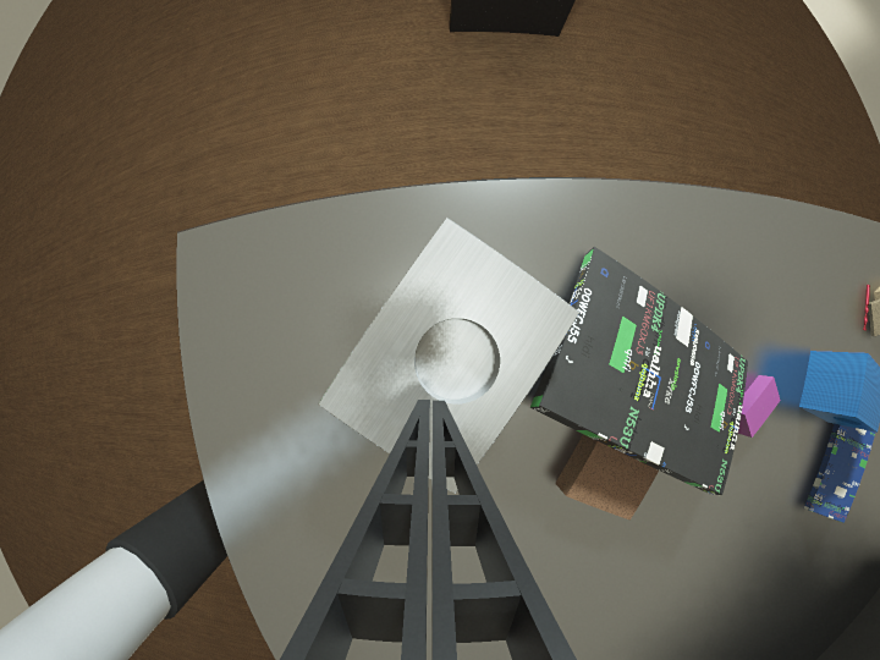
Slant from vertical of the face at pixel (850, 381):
0°
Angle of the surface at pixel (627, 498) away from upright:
90°
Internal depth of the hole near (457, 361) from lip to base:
0.012 m
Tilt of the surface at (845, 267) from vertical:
90°
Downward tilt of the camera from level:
88°
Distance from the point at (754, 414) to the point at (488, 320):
0.246 m
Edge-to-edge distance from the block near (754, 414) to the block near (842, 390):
0.071 m
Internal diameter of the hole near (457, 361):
0.038 m
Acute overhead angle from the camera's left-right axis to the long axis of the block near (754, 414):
34°
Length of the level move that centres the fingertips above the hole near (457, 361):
0.017 m
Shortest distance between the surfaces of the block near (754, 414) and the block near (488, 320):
0.188 m
